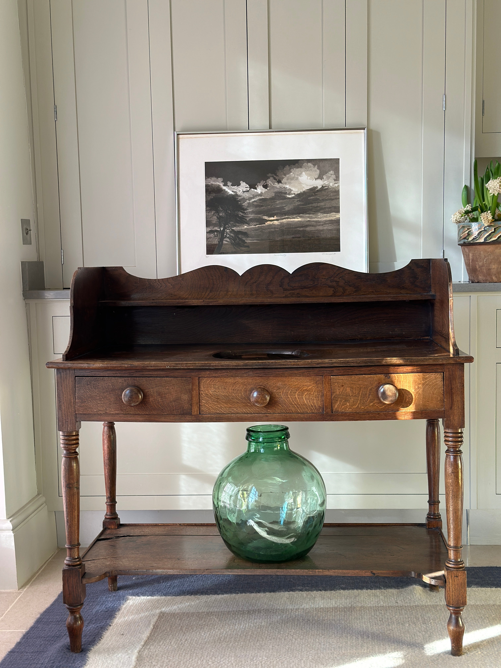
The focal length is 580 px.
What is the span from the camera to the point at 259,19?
2.50 metres

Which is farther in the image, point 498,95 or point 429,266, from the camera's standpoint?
point 498,95

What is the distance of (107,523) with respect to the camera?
7.39 ft

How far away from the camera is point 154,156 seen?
2584mm

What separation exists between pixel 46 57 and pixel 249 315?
1489 mm

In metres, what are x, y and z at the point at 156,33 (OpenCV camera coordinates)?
(-0.41, -1.31, 2.52)

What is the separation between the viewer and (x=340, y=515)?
255 cm

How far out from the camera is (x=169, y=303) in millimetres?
2113

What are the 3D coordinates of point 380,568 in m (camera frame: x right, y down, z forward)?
(0.41, 0.75, 1.84)

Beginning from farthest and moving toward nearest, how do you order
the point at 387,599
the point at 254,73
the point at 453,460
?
1. the point at 254,73
2. the point at 387,599
3. the point at 453,460

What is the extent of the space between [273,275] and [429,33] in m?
1.29

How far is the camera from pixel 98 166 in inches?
102

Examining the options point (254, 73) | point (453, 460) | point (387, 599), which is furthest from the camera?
point (254, 73)

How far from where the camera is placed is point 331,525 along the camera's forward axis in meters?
2.21

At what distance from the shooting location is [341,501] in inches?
99.0

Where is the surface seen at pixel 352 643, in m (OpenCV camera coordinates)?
(0.32, 0.97, 1.83)

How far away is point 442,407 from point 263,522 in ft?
2.22

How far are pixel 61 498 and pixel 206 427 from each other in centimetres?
72

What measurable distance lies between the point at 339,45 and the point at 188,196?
0.91 meters

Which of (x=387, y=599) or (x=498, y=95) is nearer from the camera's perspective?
(x=387, y=599)

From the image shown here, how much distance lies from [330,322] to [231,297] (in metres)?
0.39

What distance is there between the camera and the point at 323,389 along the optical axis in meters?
1.73
